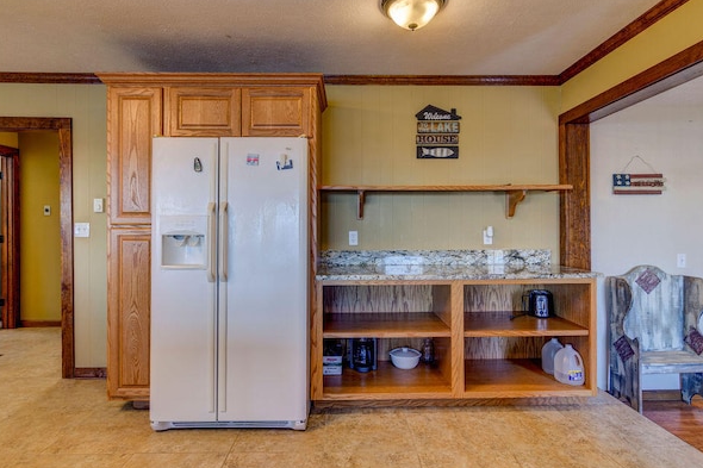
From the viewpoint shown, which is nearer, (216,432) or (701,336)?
(216,432)

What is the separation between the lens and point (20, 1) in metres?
2.08

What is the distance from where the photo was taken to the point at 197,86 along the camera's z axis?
2.39 meters

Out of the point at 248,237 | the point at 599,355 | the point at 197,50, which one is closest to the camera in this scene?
the point at 248,237

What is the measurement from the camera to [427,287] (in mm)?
2962

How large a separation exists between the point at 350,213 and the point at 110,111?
1.67 metres

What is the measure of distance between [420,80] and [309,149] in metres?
1.23

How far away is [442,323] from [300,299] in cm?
100

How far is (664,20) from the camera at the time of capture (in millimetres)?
2111

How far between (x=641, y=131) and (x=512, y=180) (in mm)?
1133

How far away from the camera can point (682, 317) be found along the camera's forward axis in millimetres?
3096

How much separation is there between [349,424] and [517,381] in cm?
112

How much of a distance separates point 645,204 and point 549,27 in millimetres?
1711

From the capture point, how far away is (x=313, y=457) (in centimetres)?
198

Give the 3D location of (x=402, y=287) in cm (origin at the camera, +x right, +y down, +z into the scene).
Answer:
(37, 40, 295)

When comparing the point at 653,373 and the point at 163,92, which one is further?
the point at 653,373

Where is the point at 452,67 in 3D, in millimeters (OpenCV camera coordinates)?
(718, -1188, 2889)

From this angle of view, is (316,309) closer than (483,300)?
Yes

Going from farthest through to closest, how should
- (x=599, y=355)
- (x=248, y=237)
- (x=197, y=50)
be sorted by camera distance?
1. (x=599, y=355)
2. (x=197, y=50)
3. (x=248, y=237)

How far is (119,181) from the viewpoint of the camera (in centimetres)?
241

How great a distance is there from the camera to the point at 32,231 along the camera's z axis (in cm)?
489

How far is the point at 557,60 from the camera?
2788 mm

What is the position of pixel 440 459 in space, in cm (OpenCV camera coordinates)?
(44, 111, 197)
